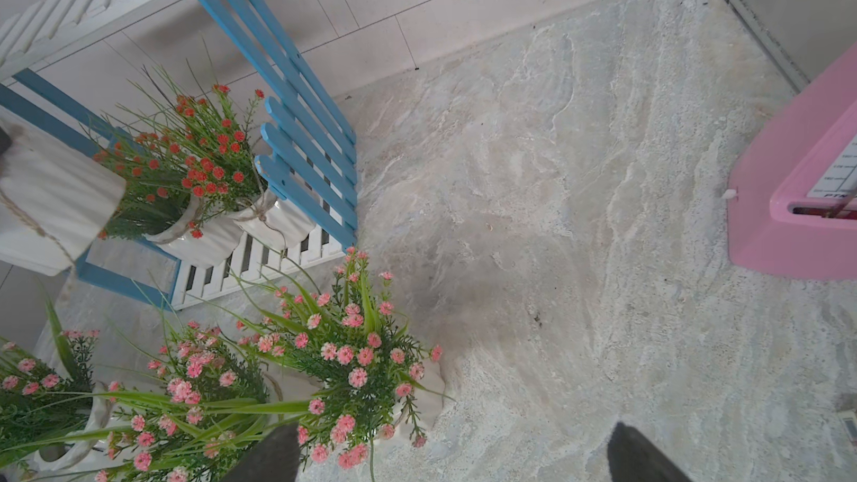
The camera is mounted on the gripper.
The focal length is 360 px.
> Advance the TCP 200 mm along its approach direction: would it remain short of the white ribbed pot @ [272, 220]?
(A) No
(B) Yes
(B) Yes
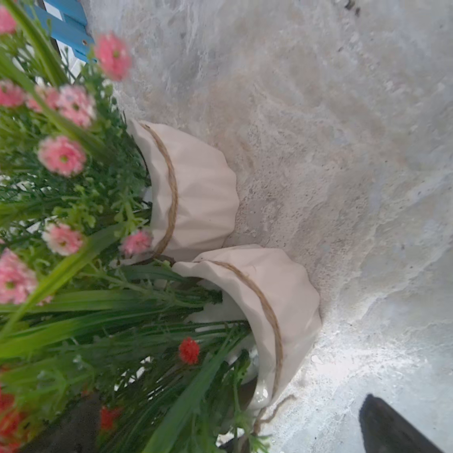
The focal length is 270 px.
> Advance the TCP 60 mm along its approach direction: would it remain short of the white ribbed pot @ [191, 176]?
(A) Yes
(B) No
(A) Yes
